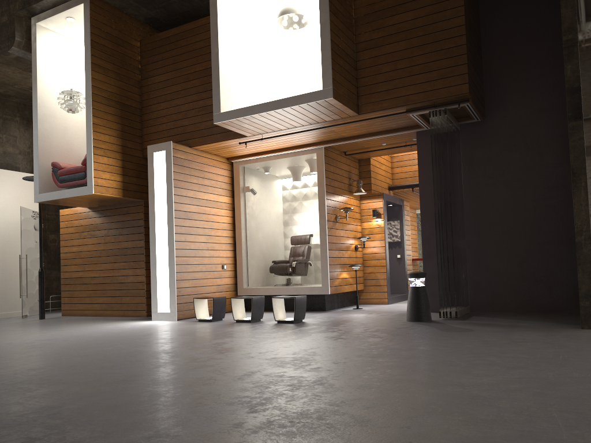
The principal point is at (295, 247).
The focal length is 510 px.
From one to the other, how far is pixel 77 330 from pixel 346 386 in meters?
5.62

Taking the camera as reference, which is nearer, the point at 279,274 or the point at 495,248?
the point at 495,248

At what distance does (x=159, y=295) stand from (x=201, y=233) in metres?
1.35

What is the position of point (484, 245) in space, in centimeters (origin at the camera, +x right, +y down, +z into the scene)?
(299, -3, 808)

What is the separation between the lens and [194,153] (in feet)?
30.5

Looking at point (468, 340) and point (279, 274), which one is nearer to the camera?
point (468, 340)

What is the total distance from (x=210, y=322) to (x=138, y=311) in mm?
2259

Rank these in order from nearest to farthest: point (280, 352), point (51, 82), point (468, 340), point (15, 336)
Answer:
point (280, 352)
point (468, 340)
point (15, 336)
point (51, 82)

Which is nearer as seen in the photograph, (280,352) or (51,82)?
(280,352)

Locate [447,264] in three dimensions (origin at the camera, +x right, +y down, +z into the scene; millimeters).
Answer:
(2182, 251, 7363)

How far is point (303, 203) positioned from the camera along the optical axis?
11.4 m

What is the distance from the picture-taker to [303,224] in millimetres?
11409

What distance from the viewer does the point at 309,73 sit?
8.96 m

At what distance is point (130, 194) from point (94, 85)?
6.47 feet

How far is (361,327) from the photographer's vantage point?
21.9 feet

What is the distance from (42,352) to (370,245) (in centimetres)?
683

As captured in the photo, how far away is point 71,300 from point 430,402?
9510 mm

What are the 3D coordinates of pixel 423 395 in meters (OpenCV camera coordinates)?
(0.76, 0.89, 3.04)

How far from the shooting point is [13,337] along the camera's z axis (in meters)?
7.13

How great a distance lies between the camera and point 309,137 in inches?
348

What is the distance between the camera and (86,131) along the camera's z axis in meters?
8.84

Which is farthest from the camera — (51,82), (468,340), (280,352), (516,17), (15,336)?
(51,82)

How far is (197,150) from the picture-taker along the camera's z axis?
30.8 feet
